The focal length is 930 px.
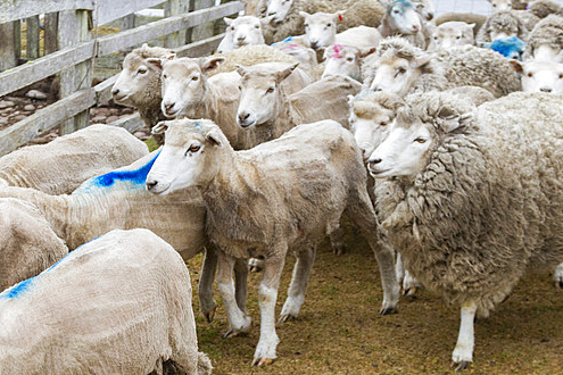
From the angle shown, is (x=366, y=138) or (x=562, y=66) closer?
(x=366, y=138)

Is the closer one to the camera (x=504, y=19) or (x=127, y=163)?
(x=127, y=163)

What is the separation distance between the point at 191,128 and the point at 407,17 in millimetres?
6598

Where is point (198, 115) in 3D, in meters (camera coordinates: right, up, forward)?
(-0.73, 0.64, 8.18)

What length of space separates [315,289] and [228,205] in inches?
71.1

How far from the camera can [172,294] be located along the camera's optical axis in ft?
14.9

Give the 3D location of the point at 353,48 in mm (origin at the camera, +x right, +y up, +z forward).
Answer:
(727, 1429, 9680)

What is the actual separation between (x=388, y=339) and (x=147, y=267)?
2.76 m

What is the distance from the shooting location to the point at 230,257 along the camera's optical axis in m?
6.33

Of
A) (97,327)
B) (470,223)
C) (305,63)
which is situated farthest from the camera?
(305,63)

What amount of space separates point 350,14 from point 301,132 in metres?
6.52

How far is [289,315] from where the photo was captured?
6.94 m

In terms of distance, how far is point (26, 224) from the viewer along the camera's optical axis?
494 cm

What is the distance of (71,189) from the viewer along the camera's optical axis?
6568 mm

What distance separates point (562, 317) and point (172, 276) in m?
3.76

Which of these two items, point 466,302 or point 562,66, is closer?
point 466,302

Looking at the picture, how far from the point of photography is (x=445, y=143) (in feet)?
21.0

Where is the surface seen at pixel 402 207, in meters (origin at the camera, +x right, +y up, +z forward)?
(0.81, -0.14, 6.44)

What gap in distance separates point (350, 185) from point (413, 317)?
3.68ft

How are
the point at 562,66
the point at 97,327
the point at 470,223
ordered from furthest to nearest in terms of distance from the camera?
the point at 562,66 > the point at 470,223 > the point at 97,327

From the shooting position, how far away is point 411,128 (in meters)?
6.36

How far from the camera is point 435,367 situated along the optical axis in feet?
20.6

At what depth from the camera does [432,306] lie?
24.2ft
